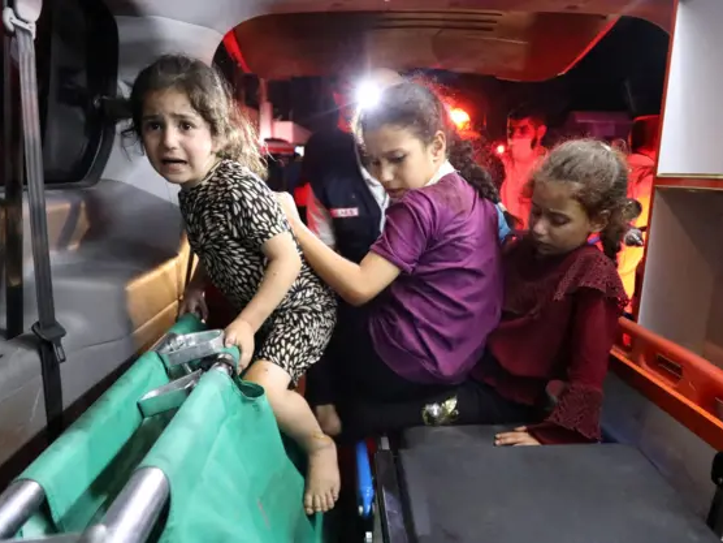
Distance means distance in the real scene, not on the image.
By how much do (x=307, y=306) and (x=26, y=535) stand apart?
654 mm

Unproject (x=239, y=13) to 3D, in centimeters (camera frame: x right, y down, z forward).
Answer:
(-30, -64, 146)

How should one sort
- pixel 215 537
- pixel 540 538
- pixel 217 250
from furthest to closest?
pixel 217 250 → pixel 540 538 → pixel 215 537

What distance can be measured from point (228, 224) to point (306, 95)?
121 cm

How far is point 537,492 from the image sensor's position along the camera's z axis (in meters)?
0.82

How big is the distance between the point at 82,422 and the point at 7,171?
0.42 metres

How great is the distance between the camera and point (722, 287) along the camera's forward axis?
1.41 m

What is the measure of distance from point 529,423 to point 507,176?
1374 mm

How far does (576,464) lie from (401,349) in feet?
1.26

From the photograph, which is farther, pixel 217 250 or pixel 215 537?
pixel 217 250

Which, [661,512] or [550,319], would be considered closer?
[661,512]

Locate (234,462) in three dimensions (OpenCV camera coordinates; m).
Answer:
(-0.16, 0.24, 0.73)

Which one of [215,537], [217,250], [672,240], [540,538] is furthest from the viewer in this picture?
[672,240]

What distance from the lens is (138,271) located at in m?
1.20

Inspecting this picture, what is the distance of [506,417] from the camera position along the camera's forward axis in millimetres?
1211

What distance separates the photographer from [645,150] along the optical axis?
221 cm

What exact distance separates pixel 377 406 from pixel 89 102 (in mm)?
1011

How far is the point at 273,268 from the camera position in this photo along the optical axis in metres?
1.01

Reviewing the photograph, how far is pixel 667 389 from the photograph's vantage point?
112 centimetres

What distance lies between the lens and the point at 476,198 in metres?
1.17

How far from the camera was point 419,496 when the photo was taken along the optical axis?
0.81 m

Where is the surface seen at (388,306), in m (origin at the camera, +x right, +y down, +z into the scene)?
(0.05, 0.07, 1.17)
